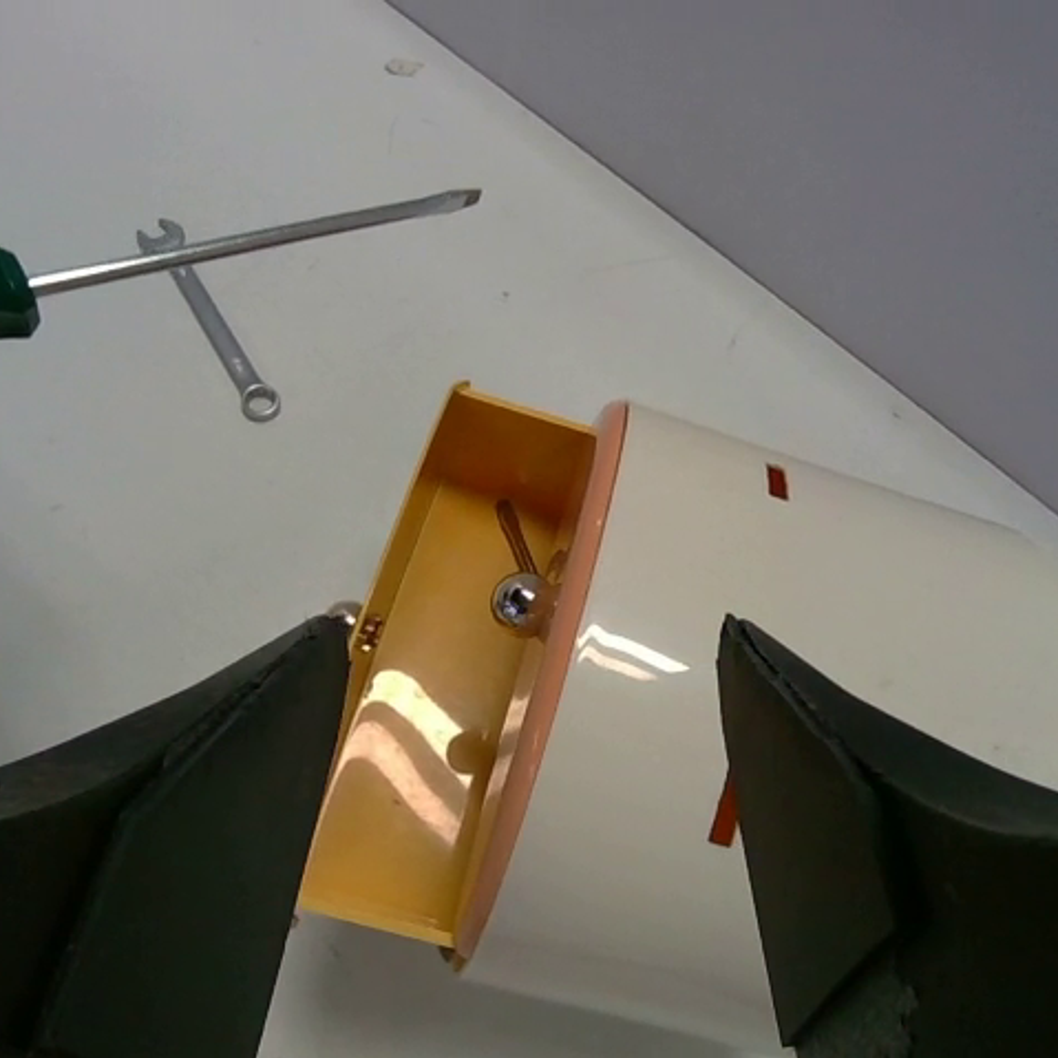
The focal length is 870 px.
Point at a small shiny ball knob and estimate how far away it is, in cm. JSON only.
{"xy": [520, 597], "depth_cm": 29.8}
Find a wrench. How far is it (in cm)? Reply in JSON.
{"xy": [261, 403], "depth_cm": 56.2}
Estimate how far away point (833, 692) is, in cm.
11.0
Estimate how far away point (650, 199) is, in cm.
71.1
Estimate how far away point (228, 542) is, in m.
0.513
